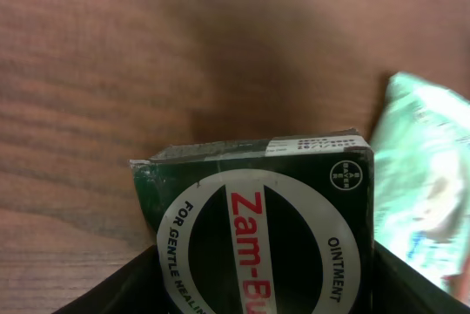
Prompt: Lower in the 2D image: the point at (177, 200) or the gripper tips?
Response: In the 2D image, the gripper tips appear lower than the point at (177, 200).

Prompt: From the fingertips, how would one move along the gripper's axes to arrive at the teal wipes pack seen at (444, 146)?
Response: 9.3cm right, 1.5cm up and 5.9cm forward from the fingertips.

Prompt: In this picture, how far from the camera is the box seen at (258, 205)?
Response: It's roughly 7.5cm from the lens.

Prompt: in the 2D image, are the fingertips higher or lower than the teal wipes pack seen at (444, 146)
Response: The fingertips are lower in the 2D image.

